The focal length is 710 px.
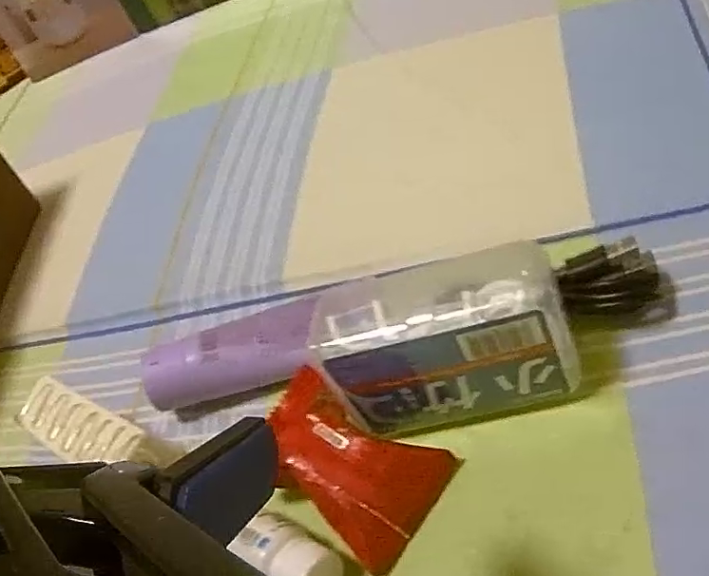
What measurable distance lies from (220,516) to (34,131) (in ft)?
1.778

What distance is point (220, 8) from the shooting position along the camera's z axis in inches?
21.77

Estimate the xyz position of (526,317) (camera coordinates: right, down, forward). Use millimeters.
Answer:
(52, 9, 213)

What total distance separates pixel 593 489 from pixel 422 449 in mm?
60

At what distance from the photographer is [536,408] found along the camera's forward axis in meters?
0.248

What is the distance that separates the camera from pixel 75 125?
1.736 ft

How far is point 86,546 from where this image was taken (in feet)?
0.284

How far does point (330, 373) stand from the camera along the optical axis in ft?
0.776

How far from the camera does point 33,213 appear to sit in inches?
18.25

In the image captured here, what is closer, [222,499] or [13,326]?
[222,499]

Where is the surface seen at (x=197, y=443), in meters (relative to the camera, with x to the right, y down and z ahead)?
(-0.070, 0.067, 0.300)

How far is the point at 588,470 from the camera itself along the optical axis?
8.90 inches

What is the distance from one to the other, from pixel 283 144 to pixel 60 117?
0.265 metres

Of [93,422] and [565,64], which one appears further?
[565,64]

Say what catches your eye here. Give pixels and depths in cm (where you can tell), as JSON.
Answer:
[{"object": "white bottle", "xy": [289, 553], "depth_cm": 22.4}, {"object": "clear box", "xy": [451, 347]}, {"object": "coiled black cable", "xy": [608, 278]}, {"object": "red sachet", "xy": [356, 470], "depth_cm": 23.4}]

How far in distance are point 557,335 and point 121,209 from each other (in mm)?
307

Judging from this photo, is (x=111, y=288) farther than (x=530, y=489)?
Yes

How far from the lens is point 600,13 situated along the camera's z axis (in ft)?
1.208
